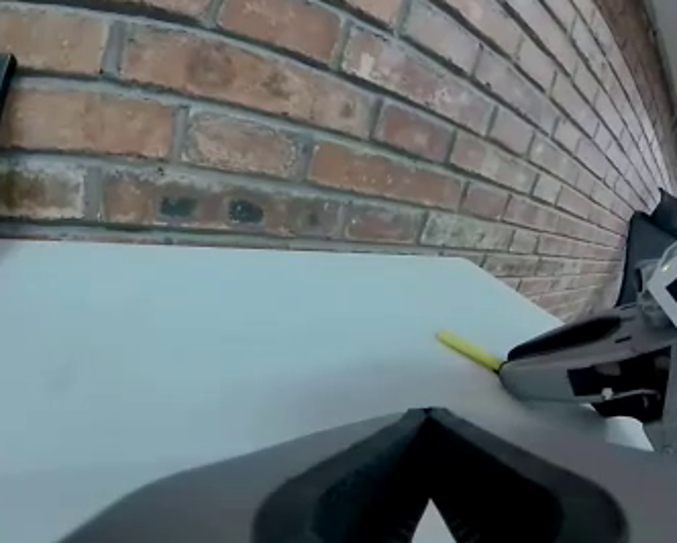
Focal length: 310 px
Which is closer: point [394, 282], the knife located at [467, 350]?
the knife located at [467, 350]
